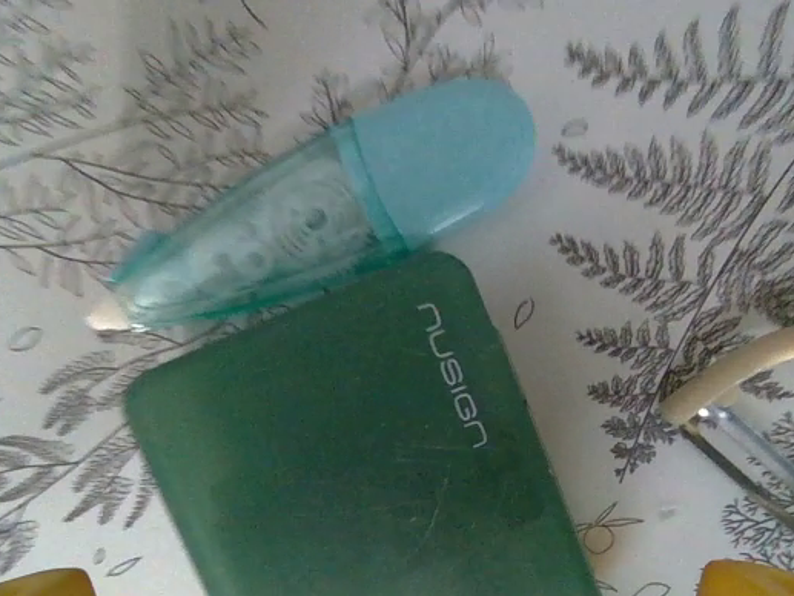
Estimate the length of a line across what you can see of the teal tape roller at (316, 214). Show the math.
Physical size ≈ 10.2 cm
Opposite edges: (89, 322), (530, 113)
Apparent size = √((530 − 89)² + (322 − 113)²) = 488 px
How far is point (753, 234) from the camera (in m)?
0.12
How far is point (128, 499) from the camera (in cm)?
13.6
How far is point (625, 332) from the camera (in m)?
0.13
